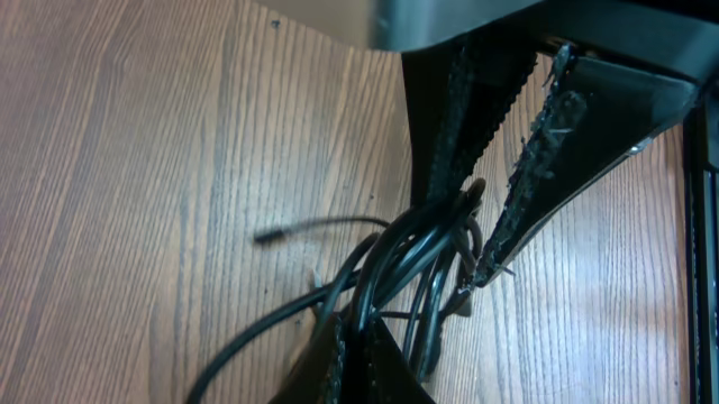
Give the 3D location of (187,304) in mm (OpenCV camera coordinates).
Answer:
(-146, 86, 305)

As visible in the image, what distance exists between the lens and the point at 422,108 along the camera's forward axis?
0.11m

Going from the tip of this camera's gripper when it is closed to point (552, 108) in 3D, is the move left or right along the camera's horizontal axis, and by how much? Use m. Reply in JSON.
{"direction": "right", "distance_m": 0.043}

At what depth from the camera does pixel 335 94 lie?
35.5 cm

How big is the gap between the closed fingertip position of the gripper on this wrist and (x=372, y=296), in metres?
0.01

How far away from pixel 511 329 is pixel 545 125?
296 mm

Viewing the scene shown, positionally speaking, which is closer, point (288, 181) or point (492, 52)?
point (492, 52)

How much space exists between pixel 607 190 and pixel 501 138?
12.0 centimetres

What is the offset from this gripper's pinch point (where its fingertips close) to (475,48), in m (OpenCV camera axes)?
(0.034, -0.078, 0.010)

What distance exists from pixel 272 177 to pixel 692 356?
427 mm

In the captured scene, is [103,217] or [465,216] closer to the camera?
[465,216]

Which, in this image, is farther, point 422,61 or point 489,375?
point 489,375

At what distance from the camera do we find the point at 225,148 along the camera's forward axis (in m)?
0.33

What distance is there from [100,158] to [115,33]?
12.5 centimetres

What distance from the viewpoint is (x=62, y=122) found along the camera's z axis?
0.32 m

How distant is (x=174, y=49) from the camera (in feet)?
1.14

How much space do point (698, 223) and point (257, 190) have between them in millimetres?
428

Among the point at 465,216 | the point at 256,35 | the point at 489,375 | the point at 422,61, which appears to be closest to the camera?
the point at 422,61

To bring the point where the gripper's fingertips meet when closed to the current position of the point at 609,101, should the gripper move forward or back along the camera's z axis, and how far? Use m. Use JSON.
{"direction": "back", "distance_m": 0.022}

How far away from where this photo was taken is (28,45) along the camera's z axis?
1.091 ft

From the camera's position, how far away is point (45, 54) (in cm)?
33.3

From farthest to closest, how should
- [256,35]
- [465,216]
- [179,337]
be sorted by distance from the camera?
[256,35] > [179,337] > [465,216]

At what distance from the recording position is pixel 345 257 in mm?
326

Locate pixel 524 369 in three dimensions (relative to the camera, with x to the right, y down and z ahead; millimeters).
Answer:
(146, 149, 324)

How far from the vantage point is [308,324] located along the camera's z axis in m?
0.31

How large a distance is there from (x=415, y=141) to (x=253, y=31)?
1.022ft

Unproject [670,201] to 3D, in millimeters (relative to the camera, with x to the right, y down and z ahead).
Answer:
(317, -1, 371)
